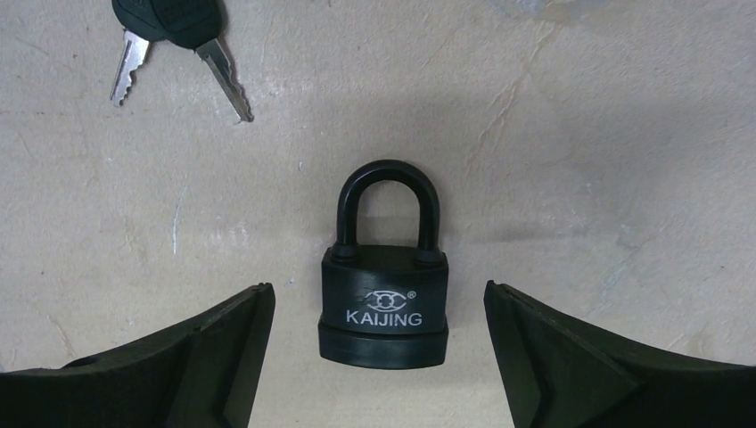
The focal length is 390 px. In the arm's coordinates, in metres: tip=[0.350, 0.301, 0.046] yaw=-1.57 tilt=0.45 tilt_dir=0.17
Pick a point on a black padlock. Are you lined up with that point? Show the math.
Black padlock: pixel (383, 303)
Spot straight below the gripper: (380, 299)
Error right in the image ≈ 0.001 m
Error up in the image ≈ -0.002 m
Image right, in the arm's axes = (cos(yaw), sin(yaw)) = (cos(-1.57), sin(-1.57)) = (0.001, -1.000)
Image up, in the arm's axes = (-sin(yaw), cos(yaw)) = (1.000, 0.001)
Move = error right * image right + error up * image up = 0.001 * (0.001, -1.000) + (-0.002) * (1.000, 0.001) = (-0.002, -0.001) m
Goal = tip + move = (0.350, 0.301) + (-0.002, -0.001) = (0.348, 0.300) m
Distance to move = sqrt((-0.002)^2 + (-0.001)^2) = 0.002 m
Lined up (within 0.02 m)? 0.002 < 0.02, so yes
